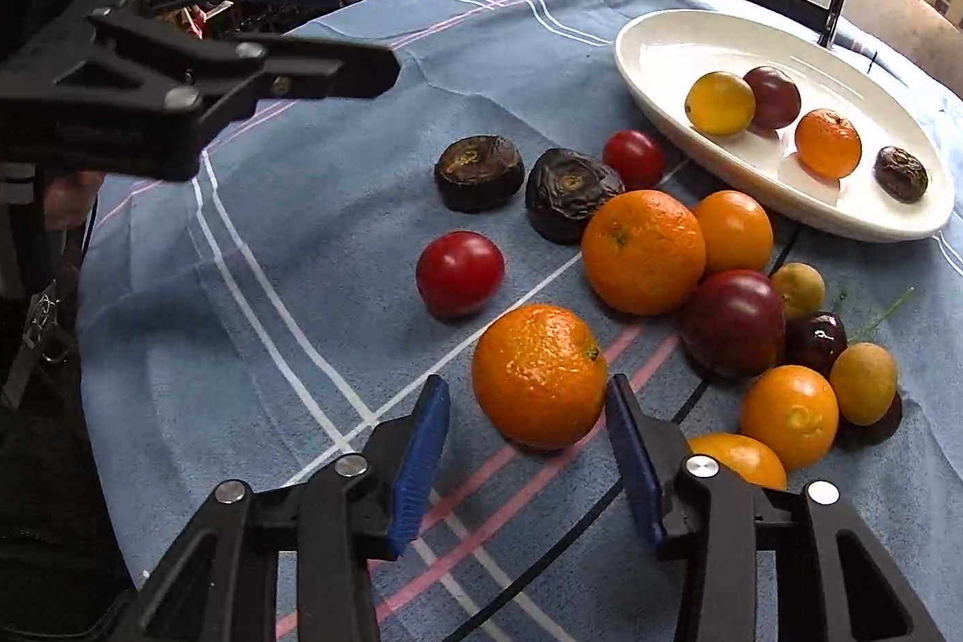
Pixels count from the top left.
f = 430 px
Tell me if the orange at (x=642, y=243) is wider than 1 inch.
Yes
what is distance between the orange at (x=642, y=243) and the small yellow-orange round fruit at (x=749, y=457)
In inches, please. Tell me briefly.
Around 3 inches, point to point.
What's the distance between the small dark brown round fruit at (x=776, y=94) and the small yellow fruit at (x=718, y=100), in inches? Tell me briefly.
About 2 inches, straight-line.
